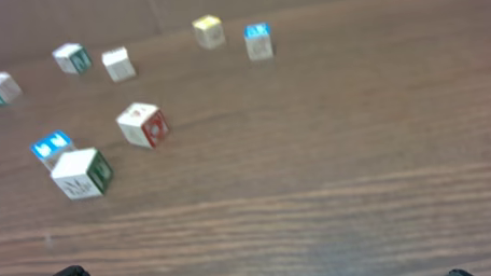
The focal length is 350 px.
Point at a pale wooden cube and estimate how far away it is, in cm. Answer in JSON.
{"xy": [81, 174], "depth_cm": 28.3}
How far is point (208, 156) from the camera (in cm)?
31.6
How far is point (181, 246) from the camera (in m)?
0.249
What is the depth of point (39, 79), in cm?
51.1
